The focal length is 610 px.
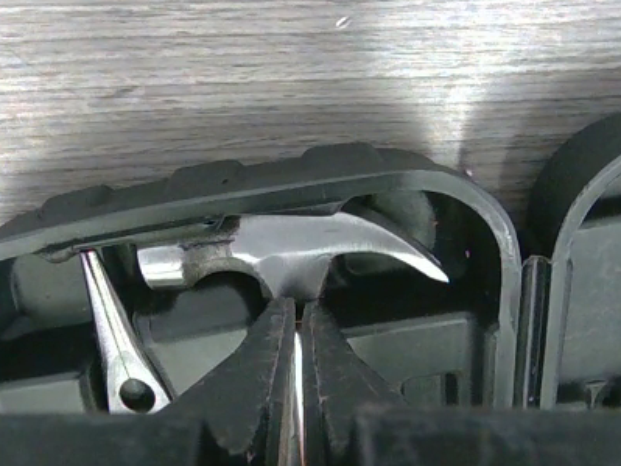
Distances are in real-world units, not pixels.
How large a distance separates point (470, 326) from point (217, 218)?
0.234ft

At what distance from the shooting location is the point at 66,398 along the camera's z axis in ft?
0.509

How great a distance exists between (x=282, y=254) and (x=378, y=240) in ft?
0.074

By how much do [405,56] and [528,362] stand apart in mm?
86

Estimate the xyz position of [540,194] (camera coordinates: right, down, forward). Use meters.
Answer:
(0.059, -0.010, 0.156)

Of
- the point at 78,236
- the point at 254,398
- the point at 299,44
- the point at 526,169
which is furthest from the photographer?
the point at 526,169

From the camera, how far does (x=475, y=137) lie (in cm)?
16.4

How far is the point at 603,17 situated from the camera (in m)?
0.153

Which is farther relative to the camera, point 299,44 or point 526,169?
point 526,169

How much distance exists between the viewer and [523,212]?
0.175 meters

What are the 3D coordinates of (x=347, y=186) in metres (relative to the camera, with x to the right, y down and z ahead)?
(0.008, -0.010, 0.129)

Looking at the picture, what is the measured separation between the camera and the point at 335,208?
0.447ft

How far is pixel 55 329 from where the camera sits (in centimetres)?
16.3

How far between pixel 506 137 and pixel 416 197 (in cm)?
3.0

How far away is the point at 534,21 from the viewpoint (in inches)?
5.96

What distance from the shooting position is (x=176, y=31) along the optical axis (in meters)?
0.144

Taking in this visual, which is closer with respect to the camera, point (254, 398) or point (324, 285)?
point (254, 398)

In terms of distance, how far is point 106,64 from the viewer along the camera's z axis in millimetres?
145

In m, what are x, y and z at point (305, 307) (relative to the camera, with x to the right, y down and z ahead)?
(-0.001, 0.017, 0.138)

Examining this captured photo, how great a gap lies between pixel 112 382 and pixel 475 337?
0.096 metres

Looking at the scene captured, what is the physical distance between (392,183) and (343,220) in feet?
0.050

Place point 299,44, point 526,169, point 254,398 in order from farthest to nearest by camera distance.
point 526,169 > point 299,44 > point 254,398
